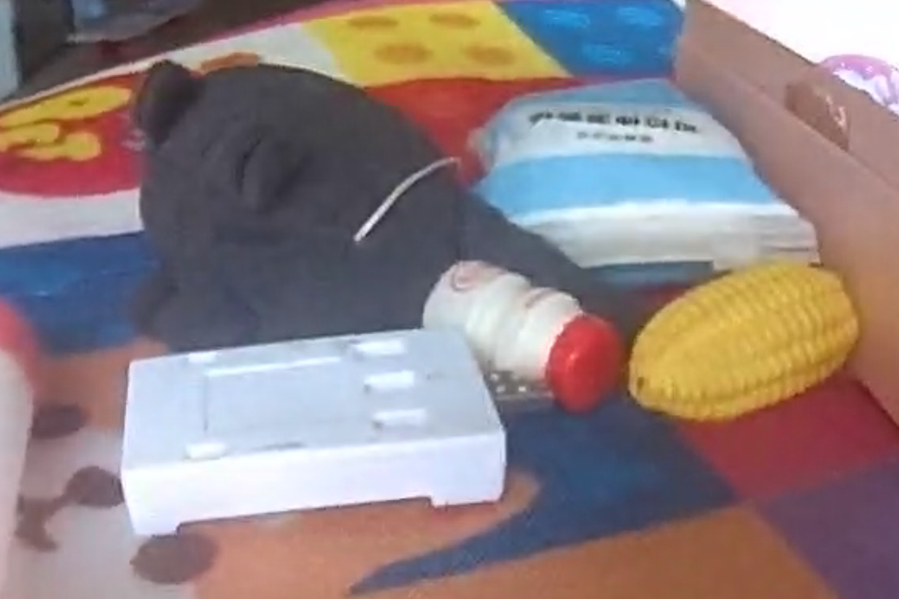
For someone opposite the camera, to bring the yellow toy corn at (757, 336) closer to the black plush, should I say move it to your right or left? right
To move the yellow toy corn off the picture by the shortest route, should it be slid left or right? right
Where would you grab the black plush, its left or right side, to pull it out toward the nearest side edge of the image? left
